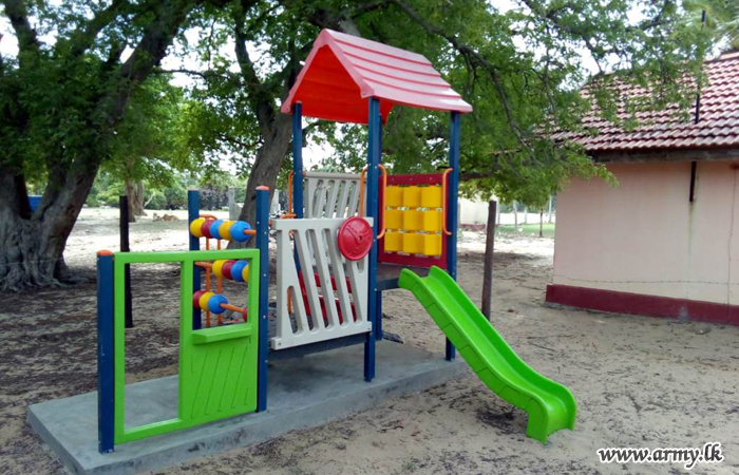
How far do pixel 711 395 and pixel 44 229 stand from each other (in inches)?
405

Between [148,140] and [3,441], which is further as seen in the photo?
[148,140]

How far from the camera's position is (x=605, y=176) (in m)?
7.88

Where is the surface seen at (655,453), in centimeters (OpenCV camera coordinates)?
(194, 147, 389)

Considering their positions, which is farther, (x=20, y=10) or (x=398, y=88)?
(x=20, y=10)

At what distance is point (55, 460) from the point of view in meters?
3.48

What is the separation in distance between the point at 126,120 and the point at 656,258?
331 inches

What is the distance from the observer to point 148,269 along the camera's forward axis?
515 inches

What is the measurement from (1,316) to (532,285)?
30.9 ft

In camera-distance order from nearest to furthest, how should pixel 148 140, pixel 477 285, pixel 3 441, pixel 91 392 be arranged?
pixel 3 441, pixel 91 392, pixel 148 140, pixel 477 285

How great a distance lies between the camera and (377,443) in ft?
12.9

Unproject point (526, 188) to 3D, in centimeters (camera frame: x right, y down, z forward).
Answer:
(223, -70, 812)

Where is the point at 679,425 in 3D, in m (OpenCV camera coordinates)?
(2.39, 1.45, 4.40)

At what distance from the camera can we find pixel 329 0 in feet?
26.9

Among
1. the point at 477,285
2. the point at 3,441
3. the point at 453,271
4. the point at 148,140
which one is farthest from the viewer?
the point at 477,285

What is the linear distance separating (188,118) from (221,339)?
12233 millimetres

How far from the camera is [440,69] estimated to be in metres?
9.46

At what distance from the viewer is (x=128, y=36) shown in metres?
9.40

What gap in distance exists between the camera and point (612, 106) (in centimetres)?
809

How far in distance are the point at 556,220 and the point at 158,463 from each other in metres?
7.89

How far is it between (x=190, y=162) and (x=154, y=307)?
364 inches

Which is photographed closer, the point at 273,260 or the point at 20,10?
the point at 20,10

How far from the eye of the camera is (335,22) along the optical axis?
9.28 metres
